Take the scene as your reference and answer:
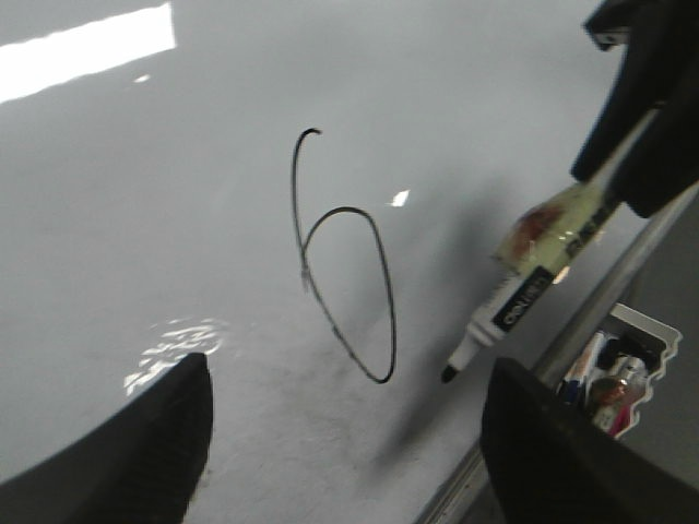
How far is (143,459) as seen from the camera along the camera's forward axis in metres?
0.077

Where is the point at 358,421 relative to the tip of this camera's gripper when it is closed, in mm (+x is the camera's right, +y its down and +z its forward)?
(4, 53, 140)

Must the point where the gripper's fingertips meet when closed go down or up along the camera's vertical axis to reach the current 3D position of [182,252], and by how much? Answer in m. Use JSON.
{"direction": "up", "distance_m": 0.028}

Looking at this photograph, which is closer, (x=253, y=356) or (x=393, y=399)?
(x=253, y=356)

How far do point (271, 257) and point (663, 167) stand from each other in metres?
0.164

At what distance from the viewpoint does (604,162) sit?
214 millimetres

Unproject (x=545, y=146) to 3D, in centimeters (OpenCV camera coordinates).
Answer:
(14.0, -6.7, 38.9)

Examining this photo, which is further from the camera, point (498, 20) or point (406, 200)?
point (498, 20)

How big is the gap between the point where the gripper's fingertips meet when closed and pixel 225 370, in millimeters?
127

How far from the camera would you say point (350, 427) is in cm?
25.3

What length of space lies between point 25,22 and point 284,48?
0.390 feet

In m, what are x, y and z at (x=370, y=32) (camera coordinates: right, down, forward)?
(0.012, -0.125, 0.325)

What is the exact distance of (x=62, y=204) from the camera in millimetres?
211

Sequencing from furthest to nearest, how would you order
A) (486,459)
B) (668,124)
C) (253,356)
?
(253,356), (668,124), (486,459)

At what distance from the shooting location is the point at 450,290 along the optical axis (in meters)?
0.308

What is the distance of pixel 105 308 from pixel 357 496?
0.138 m

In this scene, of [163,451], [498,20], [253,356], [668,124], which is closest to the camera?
[163,451]

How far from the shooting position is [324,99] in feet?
0.967

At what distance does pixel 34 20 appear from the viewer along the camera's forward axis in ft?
0.726

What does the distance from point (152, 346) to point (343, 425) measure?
0.310 ft

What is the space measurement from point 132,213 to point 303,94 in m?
0.113

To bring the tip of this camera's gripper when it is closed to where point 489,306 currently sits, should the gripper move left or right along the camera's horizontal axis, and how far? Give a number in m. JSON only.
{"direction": "right", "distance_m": 0.058}

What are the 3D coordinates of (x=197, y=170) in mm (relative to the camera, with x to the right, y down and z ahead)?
(-69, -31, 244)

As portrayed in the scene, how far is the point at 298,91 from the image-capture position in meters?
0.287

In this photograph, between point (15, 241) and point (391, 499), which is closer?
point (15, 241)

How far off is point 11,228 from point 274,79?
5.56 inches

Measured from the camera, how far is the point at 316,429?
245 mm
